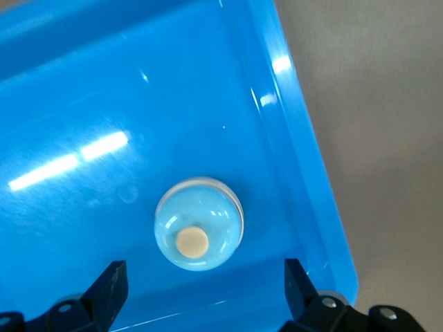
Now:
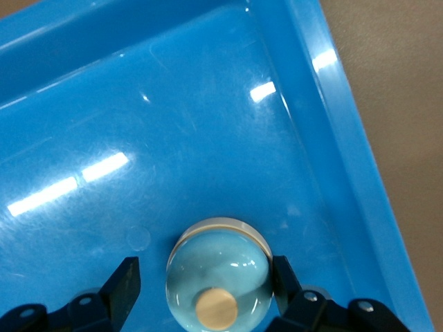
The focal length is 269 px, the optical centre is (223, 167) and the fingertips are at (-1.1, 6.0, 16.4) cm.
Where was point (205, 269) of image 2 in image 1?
[185, 214]
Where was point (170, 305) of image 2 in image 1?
[158, 243]
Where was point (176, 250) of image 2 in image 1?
[163, 200]
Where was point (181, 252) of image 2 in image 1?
[167, 203]
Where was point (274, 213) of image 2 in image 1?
[246, 180]
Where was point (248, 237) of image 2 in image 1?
[222, 193]
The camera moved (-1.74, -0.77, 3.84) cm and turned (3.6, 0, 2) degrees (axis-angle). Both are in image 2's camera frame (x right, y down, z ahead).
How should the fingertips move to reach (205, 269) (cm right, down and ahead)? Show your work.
Match in image 1: (185, 214)
Lens distortion: small
Corrected for the turn = (185, 214) rotated by (-3.6, 0, -2) degrees = (186, 233)
Parallax in y = 233 − 269 = -36 px
Pixels from centre = 233 − 167 = 66 px
Depth = (focal length × move down − pixels from centre × move ahead) ÷ parallax = (269 × (-0.77) − 66 × 3.84) ÷ (-36) = (-207.13 − 253.44) ÷ (-36) = -460.57 ÷ (-36) = 12.8 cm
Right of the camera = (x − centre x) × depth ÷ focal length = (205 − 223) × 12.8 ÷ 269 = -0.9 cm
Down from the camera = (y − centre y) × depth ÷ focal length = (269 − 167) × 12.8 ÷ 269 = 4.9 cm
From the fingertips = (right, down, depth) − fingertips = (-0.9, 4.9, 12.8) − (-1.1, 6.0, 16.4) = (0.2, -1.1, -3.6) cm
Would closing now pinch that exact spot? maybe
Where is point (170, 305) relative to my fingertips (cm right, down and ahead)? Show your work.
Match in image 1: (158, 243)
Lens distortion: small
Corrected for the turn = (158, 243) rotated by (-3.6, 0, -2) degrees = (160, 264)
Parallax in y = 264 − 305 = -41 px
Pixels from centre = 264 − 167 = 97 px
Depth = (focal length × move down − pixels from centre × move ahead) ÷ parallax = (269 × (-0.77) − 97 × 3.84) ÷ (-41) = (-207.13 − 372.48) ÷ (-41) = -579.61 ÷ (-41) = 14.1 cm
Right of the camera = (x − centre x) × depth ÷ focal length = (170 − 223) × 14.1 ÷ 269 = -2.8 cm
Down from the camera = (y − centre y) × depth ÷ focal length = (305 − 167) × 14.1 ÷ 269 = 7.2 cm
From the fingertips = (right, down, depth) − fingertips = (-2.8, 7.2, 14.1) − (-1.1, 6.0, 16.4) = (-1.7, 1.2, -2.3) cm
Would closing now pinch that exact spot? maybe
